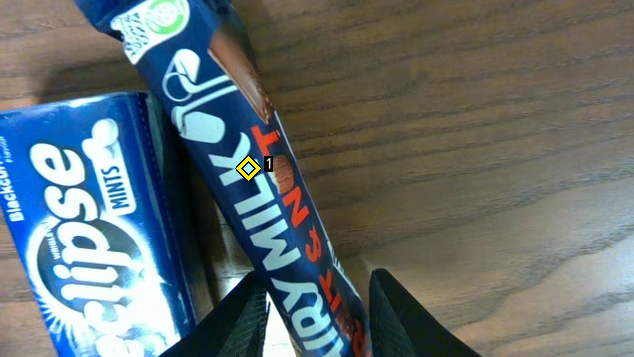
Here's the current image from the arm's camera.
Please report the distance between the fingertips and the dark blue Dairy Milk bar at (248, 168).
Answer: about 4.6 centimeters
